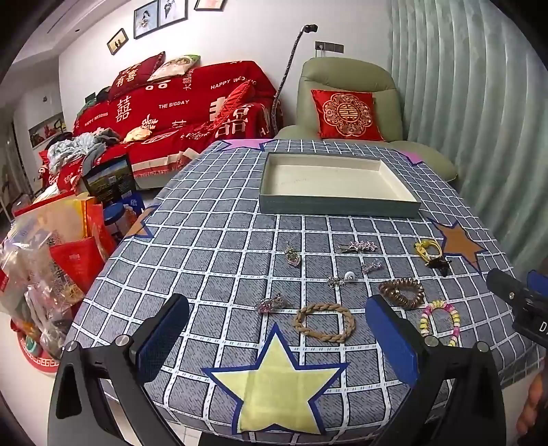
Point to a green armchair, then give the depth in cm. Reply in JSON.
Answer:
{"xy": [347, 86], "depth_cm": 114.5}

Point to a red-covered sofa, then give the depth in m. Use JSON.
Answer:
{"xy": [178, 113], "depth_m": 1.452}

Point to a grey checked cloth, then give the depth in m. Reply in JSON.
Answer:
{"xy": [212, 247], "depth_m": 0.290}

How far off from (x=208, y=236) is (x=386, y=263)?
0.850 ft

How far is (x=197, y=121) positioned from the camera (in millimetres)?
1472

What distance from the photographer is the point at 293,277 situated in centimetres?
24.9

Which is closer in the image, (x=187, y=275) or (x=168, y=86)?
(x=187, y=275)

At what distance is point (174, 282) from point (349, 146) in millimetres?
663

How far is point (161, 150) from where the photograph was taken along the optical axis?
112.1 cm

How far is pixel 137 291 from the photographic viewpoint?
226 millimetres

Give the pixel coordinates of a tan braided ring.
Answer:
(324, 322)

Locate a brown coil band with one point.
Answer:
(401, 291)

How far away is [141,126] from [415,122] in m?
2.280

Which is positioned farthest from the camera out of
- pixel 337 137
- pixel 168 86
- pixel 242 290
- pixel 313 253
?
pixel 168 86

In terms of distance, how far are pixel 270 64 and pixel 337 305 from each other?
195.0 centimetres

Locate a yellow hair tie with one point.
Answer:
(427, 248)

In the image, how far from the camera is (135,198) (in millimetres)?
594

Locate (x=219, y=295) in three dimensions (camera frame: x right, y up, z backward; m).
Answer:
(-0.066, -0.070, -0.229)

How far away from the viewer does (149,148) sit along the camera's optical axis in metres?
1.138

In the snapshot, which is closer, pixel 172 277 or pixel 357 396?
pixel 357 396

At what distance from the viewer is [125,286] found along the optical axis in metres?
0.229

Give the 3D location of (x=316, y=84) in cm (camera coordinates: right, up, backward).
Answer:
(27.9, 103.3, -117.4)

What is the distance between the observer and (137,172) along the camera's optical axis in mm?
1201
